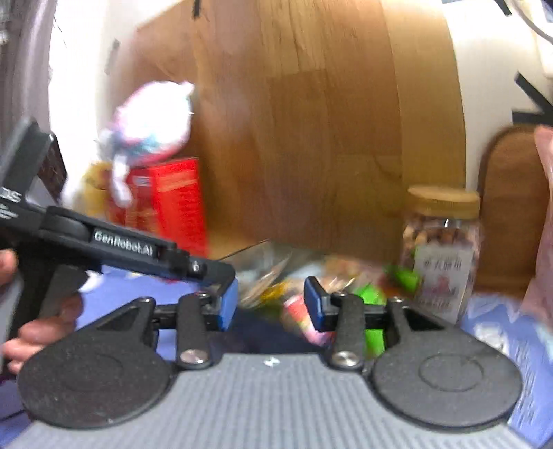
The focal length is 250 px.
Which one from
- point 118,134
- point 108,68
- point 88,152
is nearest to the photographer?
point 118,134

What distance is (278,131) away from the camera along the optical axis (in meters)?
0.38

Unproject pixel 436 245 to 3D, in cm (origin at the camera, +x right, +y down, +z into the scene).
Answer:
(17.6, 2.5, 23.0)

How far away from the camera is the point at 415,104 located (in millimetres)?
269

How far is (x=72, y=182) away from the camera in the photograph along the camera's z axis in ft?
2.02

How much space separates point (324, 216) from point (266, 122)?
0.17m

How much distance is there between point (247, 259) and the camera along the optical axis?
0.32 meters

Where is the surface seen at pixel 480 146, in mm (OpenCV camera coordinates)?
(279, -98, 243)

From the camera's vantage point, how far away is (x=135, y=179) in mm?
387

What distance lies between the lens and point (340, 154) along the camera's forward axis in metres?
0.34

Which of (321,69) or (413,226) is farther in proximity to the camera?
(321,69)

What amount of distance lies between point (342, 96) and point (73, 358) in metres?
0.37

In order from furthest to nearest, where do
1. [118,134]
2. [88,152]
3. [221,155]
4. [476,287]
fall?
1. [88,152]
2. [221,155]
3. [118,134]
4. [476,287]

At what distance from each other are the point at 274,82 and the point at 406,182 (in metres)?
0.24

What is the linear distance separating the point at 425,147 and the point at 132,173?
450 mm

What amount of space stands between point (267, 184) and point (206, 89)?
0.21 metres

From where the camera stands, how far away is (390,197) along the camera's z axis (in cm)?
33.2

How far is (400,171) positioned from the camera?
1.024ft

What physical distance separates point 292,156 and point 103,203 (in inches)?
16.69

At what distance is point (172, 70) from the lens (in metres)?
0.44

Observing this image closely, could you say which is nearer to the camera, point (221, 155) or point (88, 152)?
point (221, 155)

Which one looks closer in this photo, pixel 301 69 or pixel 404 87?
pixel 404 87

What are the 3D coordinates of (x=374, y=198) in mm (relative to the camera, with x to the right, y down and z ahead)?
(149, -32, 344)
